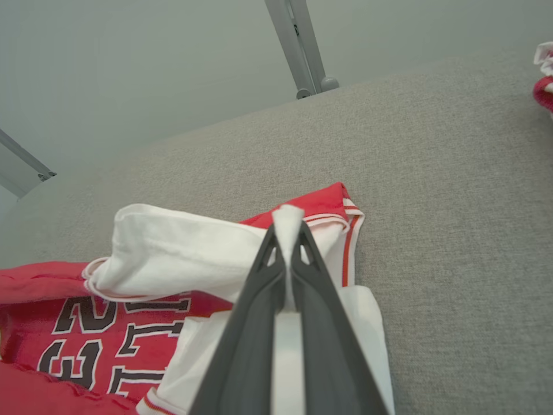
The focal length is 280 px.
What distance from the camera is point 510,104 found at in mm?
230

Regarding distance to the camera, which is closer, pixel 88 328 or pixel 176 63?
pixel 88 328

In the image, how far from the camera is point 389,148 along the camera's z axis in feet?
0.803

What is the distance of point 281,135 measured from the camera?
1.066 ft

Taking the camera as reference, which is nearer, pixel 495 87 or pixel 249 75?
pixel 495 87

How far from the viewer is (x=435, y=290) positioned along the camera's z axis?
162mm

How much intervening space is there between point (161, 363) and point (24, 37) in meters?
0.877

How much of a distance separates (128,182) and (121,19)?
44.8cm

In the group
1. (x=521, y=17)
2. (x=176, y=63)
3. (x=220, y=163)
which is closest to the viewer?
(x=220, y=163)

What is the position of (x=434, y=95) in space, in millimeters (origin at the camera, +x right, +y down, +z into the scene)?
(155, -110, 275)

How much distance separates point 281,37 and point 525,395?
66.1 centimetres

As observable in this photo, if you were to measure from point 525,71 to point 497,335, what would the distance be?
0.832 ft

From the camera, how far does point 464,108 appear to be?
0.809 ft

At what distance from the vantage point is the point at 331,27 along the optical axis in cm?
57.3

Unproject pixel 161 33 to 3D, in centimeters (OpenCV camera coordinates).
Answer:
(-25.6, -38.5, 61.7)

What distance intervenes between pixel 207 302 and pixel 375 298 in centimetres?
11.6

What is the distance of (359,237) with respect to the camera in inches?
7.87

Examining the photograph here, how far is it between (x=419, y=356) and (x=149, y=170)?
37.8 centimetres

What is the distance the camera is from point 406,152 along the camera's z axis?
0.771 feet

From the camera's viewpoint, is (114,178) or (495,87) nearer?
(495,87)

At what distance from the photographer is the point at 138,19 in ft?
1.964

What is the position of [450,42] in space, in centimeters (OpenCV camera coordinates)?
(35.0, -33.3, 55.7)

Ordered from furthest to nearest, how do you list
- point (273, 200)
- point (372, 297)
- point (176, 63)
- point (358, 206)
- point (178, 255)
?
point (176, 63) → point (273, 200) → point (358, 206) → point (372, 297) → point (178, 255)
